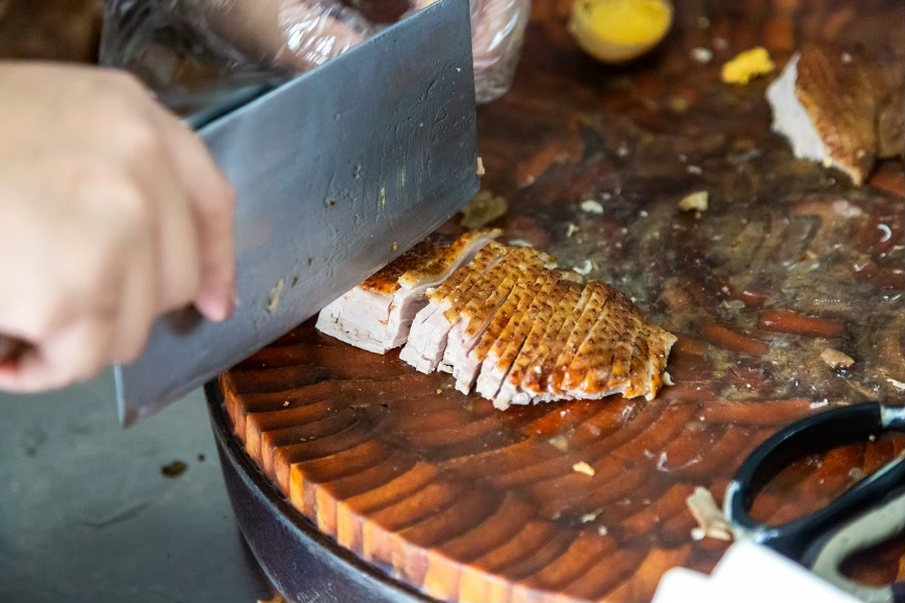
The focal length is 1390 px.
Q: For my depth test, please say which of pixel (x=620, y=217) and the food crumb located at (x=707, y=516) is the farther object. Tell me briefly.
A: I'd go with pixel (x=620, y=217).
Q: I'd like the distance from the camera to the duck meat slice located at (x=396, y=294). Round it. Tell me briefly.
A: The depth is 24 inches.
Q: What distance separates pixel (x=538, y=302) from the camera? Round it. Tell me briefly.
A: The camera is 24 inches from pixel (x=538, y=302).
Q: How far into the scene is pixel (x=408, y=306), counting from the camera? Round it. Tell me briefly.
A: 24 inches or so.
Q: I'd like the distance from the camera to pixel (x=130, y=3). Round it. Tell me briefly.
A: 23 inches, roughly.
